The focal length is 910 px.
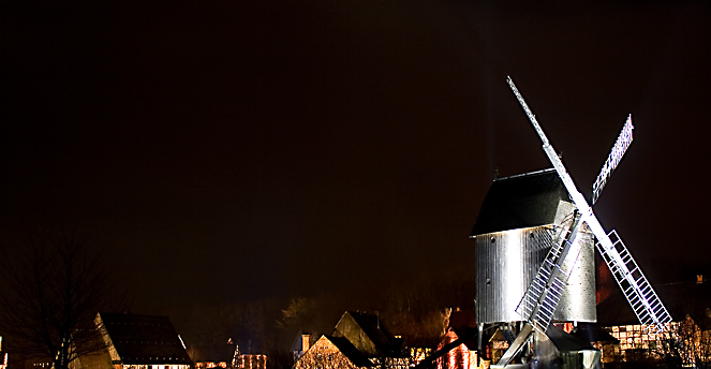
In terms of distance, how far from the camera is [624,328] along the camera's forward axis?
7747cm

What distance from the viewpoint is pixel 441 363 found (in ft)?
223

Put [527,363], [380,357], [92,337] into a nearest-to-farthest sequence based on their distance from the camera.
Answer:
[92,337]
[527,363]
[380,357]

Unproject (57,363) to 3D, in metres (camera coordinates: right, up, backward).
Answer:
(-9.77, -5.85, -29.96)

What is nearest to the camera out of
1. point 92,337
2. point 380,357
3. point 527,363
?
point 92,337

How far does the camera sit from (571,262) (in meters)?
54.4

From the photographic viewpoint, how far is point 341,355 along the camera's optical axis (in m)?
77.0

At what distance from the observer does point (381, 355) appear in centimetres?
7513

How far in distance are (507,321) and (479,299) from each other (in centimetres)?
272

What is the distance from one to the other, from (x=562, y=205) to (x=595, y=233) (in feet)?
8.23

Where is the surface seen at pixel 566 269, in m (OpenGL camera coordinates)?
(12.49, -5.04, -53.91)

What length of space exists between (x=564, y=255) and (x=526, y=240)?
2.91 m

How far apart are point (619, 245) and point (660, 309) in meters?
4.36

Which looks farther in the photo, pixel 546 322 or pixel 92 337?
pixel 546 322

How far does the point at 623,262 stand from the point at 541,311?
5.68 m

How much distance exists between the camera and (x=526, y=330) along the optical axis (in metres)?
53.2

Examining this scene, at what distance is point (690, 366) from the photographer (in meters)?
50.4

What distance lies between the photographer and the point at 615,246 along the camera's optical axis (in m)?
53.8

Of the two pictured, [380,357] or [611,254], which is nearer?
[611,254]

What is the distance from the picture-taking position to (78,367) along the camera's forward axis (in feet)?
235

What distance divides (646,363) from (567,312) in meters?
6.61

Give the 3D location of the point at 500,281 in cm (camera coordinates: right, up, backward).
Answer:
(891, -597, -5611)

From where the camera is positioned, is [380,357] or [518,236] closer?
[518,236]
